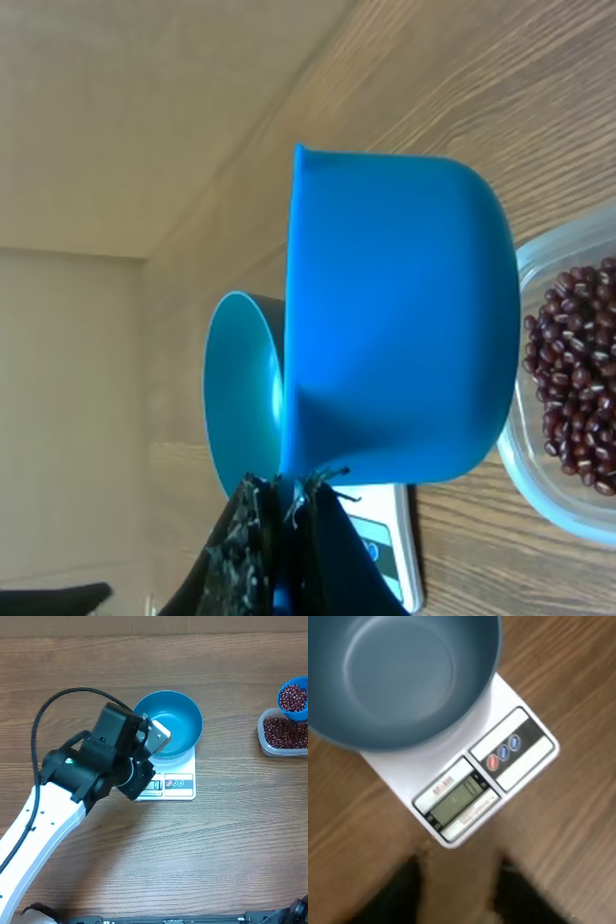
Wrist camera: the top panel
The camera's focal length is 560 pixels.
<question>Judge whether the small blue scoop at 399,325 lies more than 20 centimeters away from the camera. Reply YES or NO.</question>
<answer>NO</answer>
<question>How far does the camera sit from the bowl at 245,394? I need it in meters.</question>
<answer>~0.497 meters</answer>
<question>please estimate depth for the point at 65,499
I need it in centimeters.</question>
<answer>~107.1 centimeters</answer>
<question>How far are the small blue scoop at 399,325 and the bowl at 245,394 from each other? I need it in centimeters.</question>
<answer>~41.7 centimeters</answer>
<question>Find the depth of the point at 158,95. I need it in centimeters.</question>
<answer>~58.0 centimeters</answer>
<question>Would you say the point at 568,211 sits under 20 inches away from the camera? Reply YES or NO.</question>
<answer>YES</answer>
